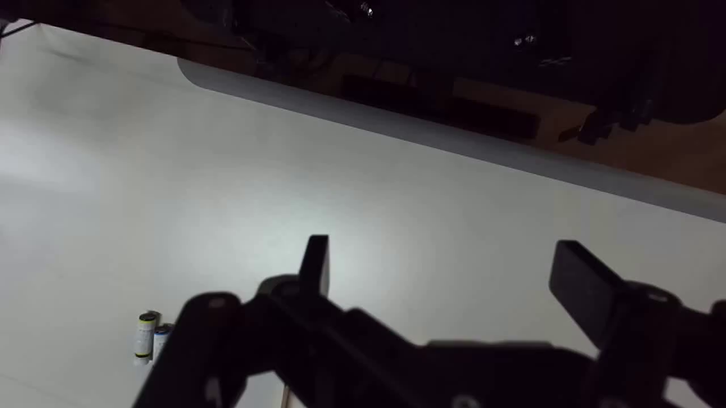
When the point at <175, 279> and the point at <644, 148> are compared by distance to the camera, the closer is the point at <175, 279>.
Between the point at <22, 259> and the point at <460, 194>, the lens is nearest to the point at <460, 194>.
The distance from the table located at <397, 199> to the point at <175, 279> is 14.4 inches.
